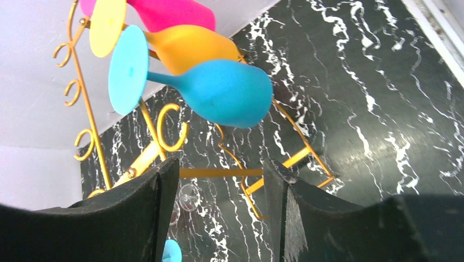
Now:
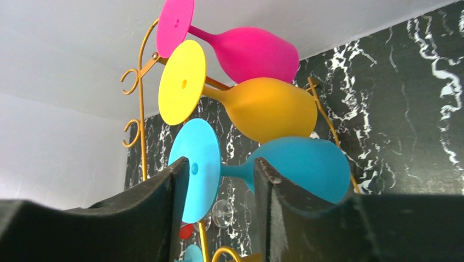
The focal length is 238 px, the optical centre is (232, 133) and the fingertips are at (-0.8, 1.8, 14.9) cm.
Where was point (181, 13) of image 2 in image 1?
out of view
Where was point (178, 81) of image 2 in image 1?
[106, 21]
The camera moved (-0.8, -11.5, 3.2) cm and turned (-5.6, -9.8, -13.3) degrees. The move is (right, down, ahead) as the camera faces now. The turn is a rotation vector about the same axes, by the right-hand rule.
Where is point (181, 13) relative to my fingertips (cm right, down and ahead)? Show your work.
In image 1: out of view, so can't triangulate
Depth ≈ 23.4 cm
Right of the camera = (x − centre x) × depth ÷ focal length = (181 − 232) × 23.4 ÷ 238 = -5.0 cm
Down from the camera = (y − centre y) × depth ÷ focal length = (13 − 133) × 23.4 ÷ 238 = -11.8 cm
Offset = (right, down, depth) − fingertips = (-5.0, -11.8, 23.4) − (-0.8, 1.8, 14.9) = (-4.2, -13.6, 8.5) cm
Would the fingertips close on that exact spot? no
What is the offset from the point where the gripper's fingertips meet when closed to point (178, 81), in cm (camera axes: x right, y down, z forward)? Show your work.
In image 1: (106, 21)
Lens distortion: small
Without the rotation = (106, 21) rotated by (5.6, 9.8, 13.3) degrees = (179, -22)
Shift in y = -22 − 81 = -103 px
Pixels from centre = -22 − 133 = -155 px
Depth = (focal length × move down − pixels from centre × move ahead) ÷ shift = (238 × (-11.5) − (-155) × 3.2) ÷ (-103) = (-2737 − (-496)) ÷ (-103) = -2241 ÷ (-103) = 21.8 cm
Right of the camera = (x − centre x) × depth ÷ focal length = (178 − 232) × 21.8 ÷ 238 = -4.9 cm
Down from the camera = (y − centre y) × depth ÷ focal length = (81 − 133) × 21.8 ÷ 238 = -4.8 cm
Offset = (right, down, depth) − fingertips = (-4.9, -4.8, 21.8) − (-0.8, 1.8, 14.9) = (-4.1, -6.6, 6.9) cm
Would the fingertips close on that exact spot? no
